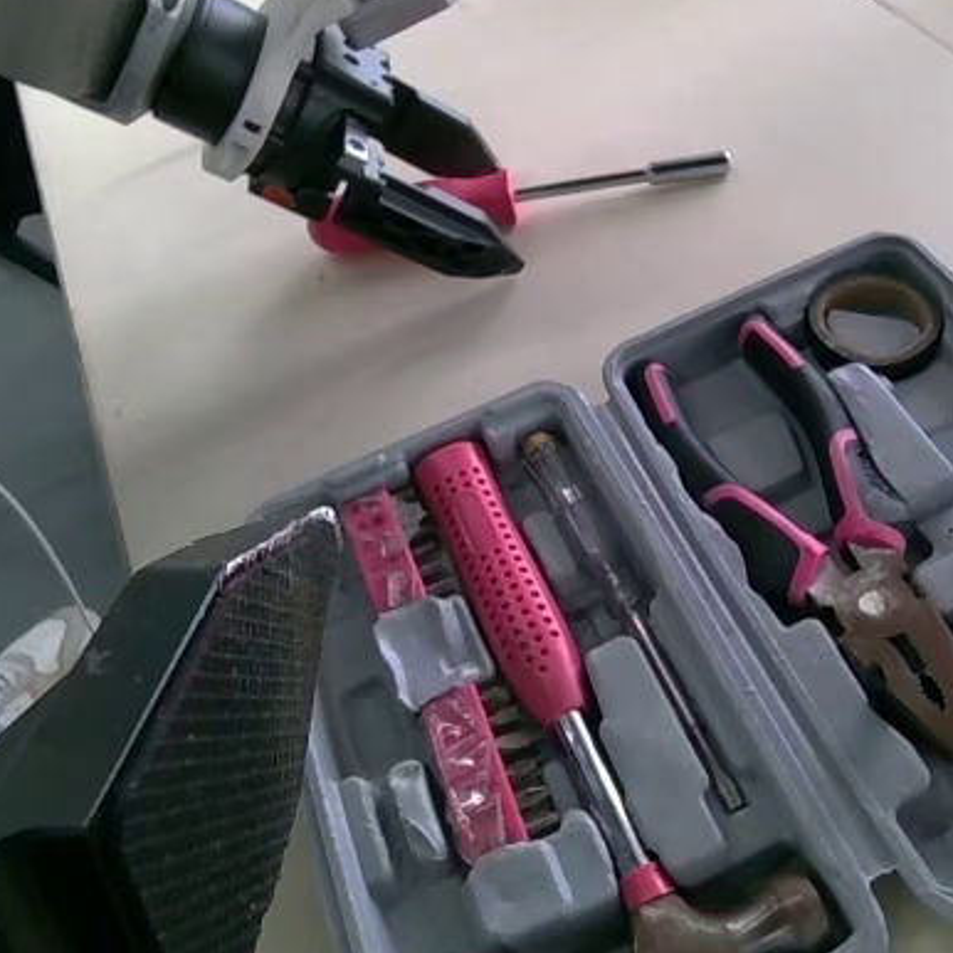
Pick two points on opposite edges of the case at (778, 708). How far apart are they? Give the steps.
True size ≈ 19.2 cm
Edge pixels: (620, 349), (886, 952)
Size in pixels = √((886 − 620)² + (952 − 349)²) = 659 px
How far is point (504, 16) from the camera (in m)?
0.494
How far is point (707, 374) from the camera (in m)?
0.326
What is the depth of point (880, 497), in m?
0.277
